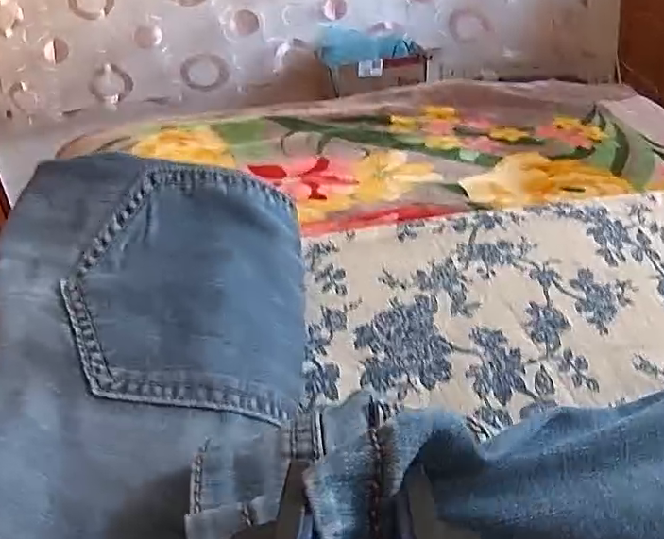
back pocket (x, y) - column 190, row 279
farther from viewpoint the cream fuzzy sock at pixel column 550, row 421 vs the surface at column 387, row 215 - not found
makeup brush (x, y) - not visible
